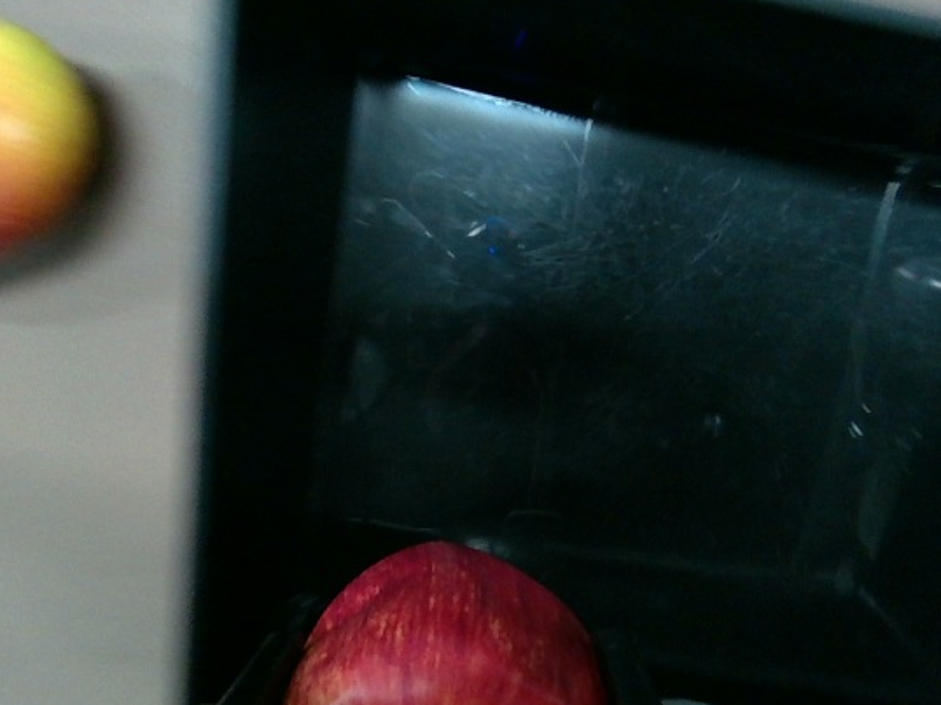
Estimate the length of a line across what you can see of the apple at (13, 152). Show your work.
Physical size ≈ 6.5 cm
Endpoints: (13, 25), (13, 247)
Apparent size = 247 - 25 = 222 px
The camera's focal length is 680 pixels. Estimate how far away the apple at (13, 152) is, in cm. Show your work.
Depth = focal length * physical size / apparent size = 680 * 6.5 / 222 = 19.9 cm
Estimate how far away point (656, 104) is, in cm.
22.8
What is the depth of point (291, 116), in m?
0.183
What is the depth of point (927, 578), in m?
0.278
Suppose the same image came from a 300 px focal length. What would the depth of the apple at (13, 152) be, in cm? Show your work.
Depth = focal length * physical size / apparent size = 300 * 6.5 / 222 = 8.8 cm
